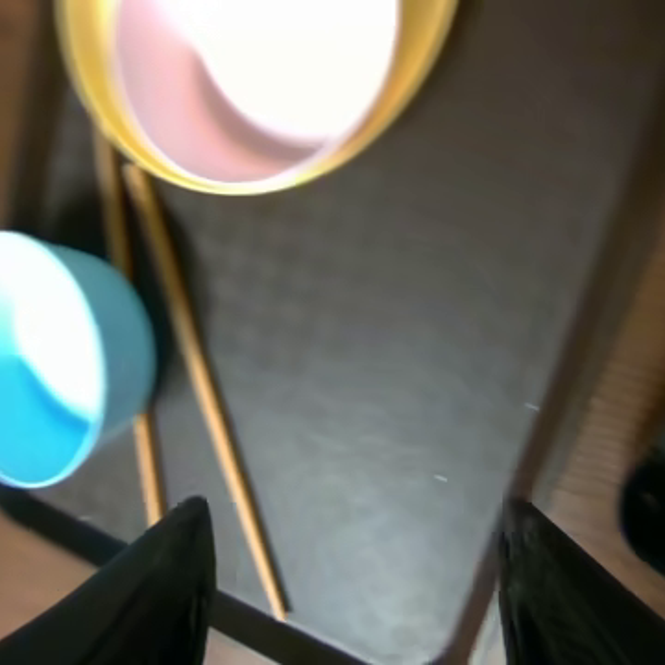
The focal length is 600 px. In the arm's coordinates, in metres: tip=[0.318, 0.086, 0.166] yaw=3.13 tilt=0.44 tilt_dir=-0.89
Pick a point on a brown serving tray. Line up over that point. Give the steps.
Brown serving tray: at (466, 316)
Spot straight below the gripper: (467, 373)
Gap right in the picture ≈ -0.001 m
Gap up in the picture ≈ 0.025 m
Picture right, in the arm's axes = (cos(yaw), sin(yaw)) = (cos(3.13), sin(3.13)) = (-1.000, 0.012)
Picture up, in the arm's axes = (-sin(yaw), cos(yaw)) = (-0.012, -1.000)
Move = gap right × picture right + gap up × picture up = -0.001 × (-1.000, 0.012) + 0.025 × (-0.012, -1.000) = (0.001, -0.025) m
Target = tip + move = (0.318, 0.086) + (0.001, -0.025) = (0.319, 0.061) m
Distance to move = √(0.001² + (-0.025)²) = 0.025 m
Lined up before moving (within 0.02 m)? 0.025 ≥ 0.02, so no
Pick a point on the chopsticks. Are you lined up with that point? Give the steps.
Chopsticks: at (198, 377)
Spot straight below the gripper: (467, 373)
Gap right in the picture ≈ -0.133 m
Gap up in the picture ≈ -0.009 m
Picture right, in the arm's axes = (cos(yaw), sin(yaw)) = (cos(3.13), sin(3.13)) = (-1.000, 0.012)
Picture up, in the arm's axes = (-sin(yaw), cos(yaw)) = (-0.012, -1.000)
Move = gap right × picture right + gap up × picture up = -0.133 × (-1.000, 0.012) + (-0.009) × (-0.012, -1.000) = (0.133, 0.007) m
Target = tip + move = (0.318, 0.086) + (0.133, 0.007) = (0.451, 0.093) m
Distance to move = √(0.133² + 0.007²) = 0.133 m
Lined up (within 0.02 m)? 0.133 ≥ 0.02, so no
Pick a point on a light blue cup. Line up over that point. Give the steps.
Light blue cup: at (23, 361)
Spot straight below the gripper: (467, 373)
Gap right in the picture ≈ -0.246 m
Gap up in the picture ≈ -0.006 m
Picture right, in the arm's axes = (cos(yaw), sin(yaw)) = (cos(3.13), sin(3.13)) = (-1.000, 0.012)
Picture up, in the arm's axes = (-sin(yaw), cos(yaw)) = (-0.012, -1.000)
Move = gap right × picture right + gap up × picture up = -0.246 × (-1.000, 0.012) + (-0.006) × (-0.012, -1.000) = (0.246, 0.003) m
Target = tip + move = (0.318, 0.086) + (0.246, 0.003) = (0.564, 0.089) m
Distance to move = √(0.246² + 0.003²) = 0.246 m
Lined up before moving (within 0.02 m)? 0.246 ≥ 0.02, so no
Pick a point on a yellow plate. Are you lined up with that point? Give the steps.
Yellow plate: at (96, 93)
Spot straight below the gripper: (467, 373)
Gap right in the picture ≈ -0.175 m
Gap up in the picture ≈ 0.129 m
Picture right, in the arm's axes = (cos(yaw), sin(yaw)) = (cos(3.13), sin(3.13)) = (-1.000, 0.012)
Picture up, in the arm's axes = (-sin(yaw), cos(yaw)) = (-0.012, -1.000)
Move = gap right × picture right + gap up × picture up = -0.175 × (-1.000, 0.012) + 0.129 × (-0.012, -1.000) = (0.173, -0.131) m
Target = tip + move = (0.318, 0.086) + (0.173, -0.131) = (0.491, -0.045) m
Distance to move = √(0.173² + (-0.131)²) = 0.217 m
Lined up (within 0.02 m)? 0.217 ≥ 0.02, so no
